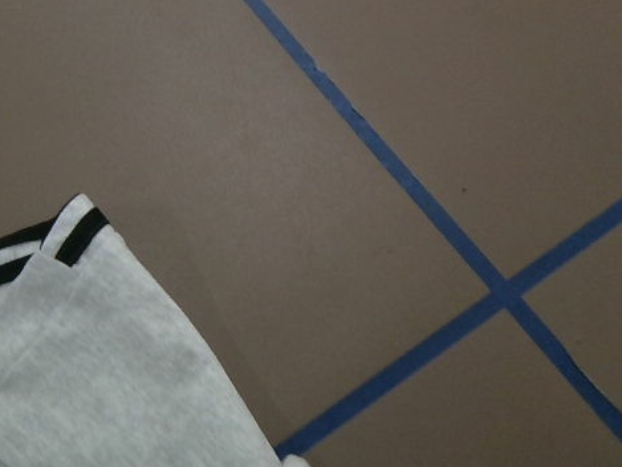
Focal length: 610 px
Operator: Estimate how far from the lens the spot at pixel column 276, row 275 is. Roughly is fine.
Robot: 329 millimetres.
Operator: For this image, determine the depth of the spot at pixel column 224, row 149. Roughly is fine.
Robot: 363 millimetres.
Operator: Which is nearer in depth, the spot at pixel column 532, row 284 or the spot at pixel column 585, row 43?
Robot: The spot at pixel column 532, row 284.
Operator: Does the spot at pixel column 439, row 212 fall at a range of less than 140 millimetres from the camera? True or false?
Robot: False.
